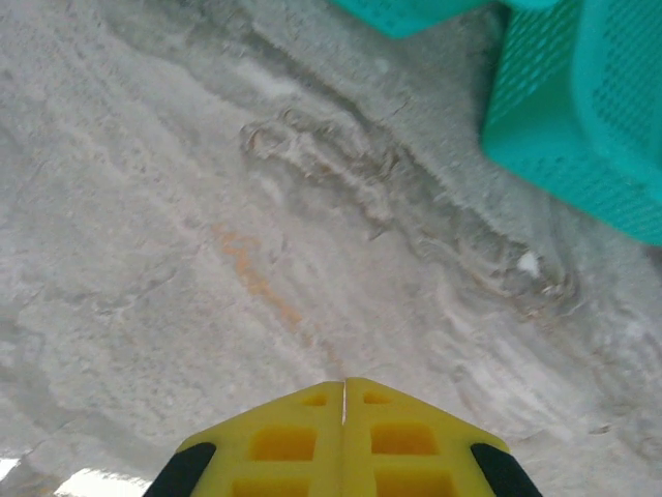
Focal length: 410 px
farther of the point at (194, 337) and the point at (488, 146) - the point at (488, 146)
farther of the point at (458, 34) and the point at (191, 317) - the point at (458, 34)
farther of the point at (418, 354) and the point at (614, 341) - the point at (614, 341)
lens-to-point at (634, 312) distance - 0.347 m
